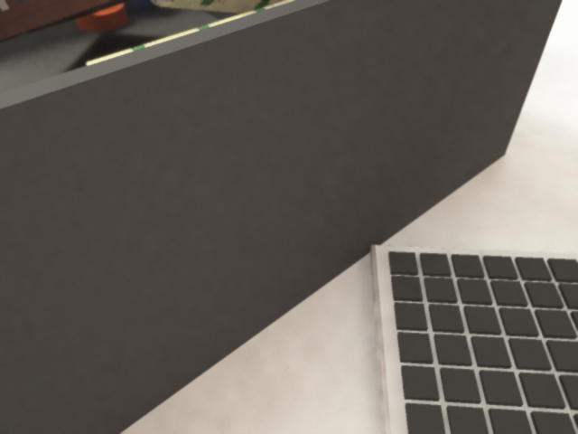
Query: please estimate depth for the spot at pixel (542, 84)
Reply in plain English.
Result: Somewhere near 46.5 centimetres.
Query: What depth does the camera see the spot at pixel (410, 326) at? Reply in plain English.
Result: Its depth is about 24.2 centimetres.
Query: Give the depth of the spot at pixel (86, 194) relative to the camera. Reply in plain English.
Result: Depth: 14.1 centimetres.
